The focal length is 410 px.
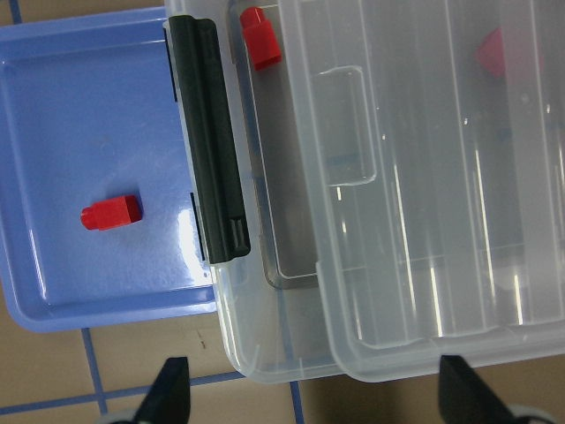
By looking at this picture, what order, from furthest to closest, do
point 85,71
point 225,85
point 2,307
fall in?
point 2,307
point 85,71
point 225,85

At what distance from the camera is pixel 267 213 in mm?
475

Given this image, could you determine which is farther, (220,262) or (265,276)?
(265,276)

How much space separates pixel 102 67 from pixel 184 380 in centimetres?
42.3

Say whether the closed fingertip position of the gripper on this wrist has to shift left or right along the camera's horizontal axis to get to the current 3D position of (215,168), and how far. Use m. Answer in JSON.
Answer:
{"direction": "left", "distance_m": 0.064}

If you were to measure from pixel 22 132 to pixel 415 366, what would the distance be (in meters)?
0.478

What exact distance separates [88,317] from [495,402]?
46.4cm

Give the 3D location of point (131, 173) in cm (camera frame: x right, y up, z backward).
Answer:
(-18.0, 4.4, -47.3)

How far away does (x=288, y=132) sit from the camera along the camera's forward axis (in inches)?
18.30

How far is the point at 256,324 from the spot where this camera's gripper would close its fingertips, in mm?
213

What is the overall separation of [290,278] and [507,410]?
0.378 meters

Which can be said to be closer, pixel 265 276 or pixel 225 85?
pixel 225 85

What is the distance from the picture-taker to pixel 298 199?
474 mm

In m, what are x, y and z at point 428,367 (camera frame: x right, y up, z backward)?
(0.109, -0.119, -0.313)

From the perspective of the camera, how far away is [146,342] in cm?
49.6

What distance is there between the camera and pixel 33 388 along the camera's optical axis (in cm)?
50.3

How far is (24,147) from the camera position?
468mm

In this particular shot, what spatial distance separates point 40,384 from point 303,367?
0.378 m

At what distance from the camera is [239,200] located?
0.309m

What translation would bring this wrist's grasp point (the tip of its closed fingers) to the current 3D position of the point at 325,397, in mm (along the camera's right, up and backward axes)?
(37, -171, -345)

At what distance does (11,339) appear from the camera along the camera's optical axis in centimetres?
49.5

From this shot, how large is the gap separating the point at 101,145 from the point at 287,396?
37.4cm

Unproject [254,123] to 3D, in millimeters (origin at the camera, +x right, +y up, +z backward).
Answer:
(-36, 100, -462)

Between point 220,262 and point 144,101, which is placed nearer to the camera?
point 220,262

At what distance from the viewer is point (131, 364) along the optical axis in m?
0.500

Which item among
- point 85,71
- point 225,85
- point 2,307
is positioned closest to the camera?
point 225,85

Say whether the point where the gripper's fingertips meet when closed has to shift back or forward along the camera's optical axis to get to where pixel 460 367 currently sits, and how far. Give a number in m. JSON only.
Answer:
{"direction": "back", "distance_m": 0.028}
